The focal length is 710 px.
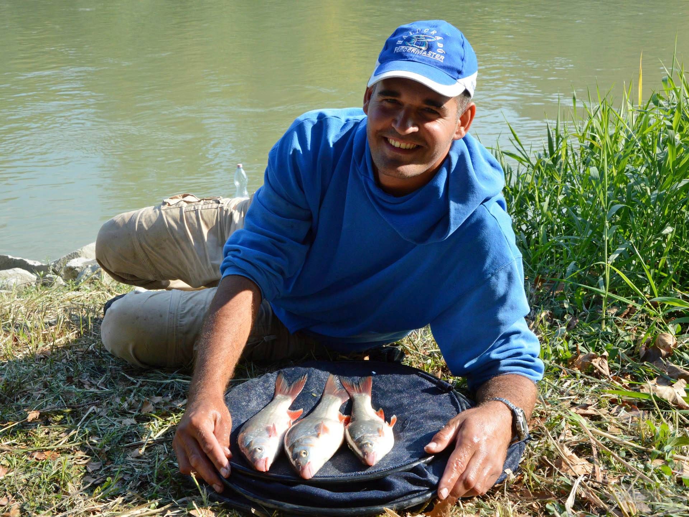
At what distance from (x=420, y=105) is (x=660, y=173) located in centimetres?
185

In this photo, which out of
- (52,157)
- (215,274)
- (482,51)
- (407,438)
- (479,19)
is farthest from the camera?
(479,19)

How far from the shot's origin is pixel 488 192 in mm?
2902

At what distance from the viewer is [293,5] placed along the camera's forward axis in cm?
2197

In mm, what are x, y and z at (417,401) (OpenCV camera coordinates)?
(317, 618, 3051)

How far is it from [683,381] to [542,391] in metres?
0.66

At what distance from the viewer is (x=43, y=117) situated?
1077 cm

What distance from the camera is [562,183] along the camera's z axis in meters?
4.43

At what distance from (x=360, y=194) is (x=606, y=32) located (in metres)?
14.9

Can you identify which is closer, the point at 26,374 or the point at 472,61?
the point at 472,61

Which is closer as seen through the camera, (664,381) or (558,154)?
(664,381)

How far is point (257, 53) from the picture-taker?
1506 cm

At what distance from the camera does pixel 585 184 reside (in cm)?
433

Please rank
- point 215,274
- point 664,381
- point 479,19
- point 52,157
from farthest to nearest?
point 479,19 > point 52,157 > point 215,274 > point 664,381

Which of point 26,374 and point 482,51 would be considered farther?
point 482,51

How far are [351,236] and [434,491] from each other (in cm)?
115

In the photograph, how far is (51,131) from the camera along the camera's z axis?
33.7 ft

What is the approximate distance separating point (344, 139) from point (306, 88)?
938 cm

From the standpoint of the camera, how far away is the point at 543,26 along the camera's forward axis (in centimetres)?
1705

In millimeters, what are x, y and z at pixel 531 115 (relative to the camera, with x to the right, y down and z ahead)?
(2633, -2011, 9953)

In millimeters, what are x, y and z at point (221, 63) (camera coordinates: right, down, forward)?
(-2485, -3951, 14273)

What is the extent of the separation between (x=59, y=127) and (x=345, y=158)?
8565 mm

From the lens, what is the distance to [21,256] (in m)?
7.17
